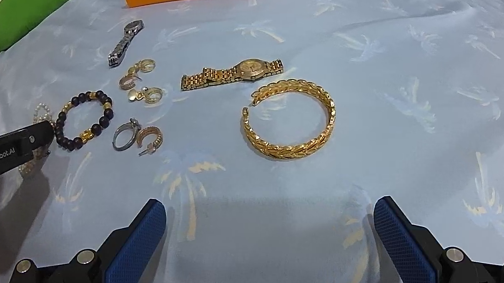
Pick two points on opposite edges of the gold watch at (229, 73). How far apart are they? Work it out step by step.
Real size ≈ 7.8 cm
Edge pixels: (181, 80), (283, 66)
Size in pixels = sqrt((283 - 181)^2 + (80 - 66)^2) = 103 px
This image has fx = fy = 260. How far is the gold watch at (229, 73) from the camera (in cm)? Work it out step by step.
Distance = focal length * real size / size in pixels = 260 * 7.8 / 103 = 19.7 cm
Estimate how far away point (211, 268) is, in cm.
10.6
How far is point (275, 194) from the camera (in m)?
0.129
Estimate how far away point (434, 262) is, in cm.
6.2
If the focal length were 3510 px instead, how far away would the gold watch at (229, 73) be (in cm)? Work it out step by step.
Distance = focal length * real size / size in pixels = 3510 * 7.8 / 103 = 265.8 cm
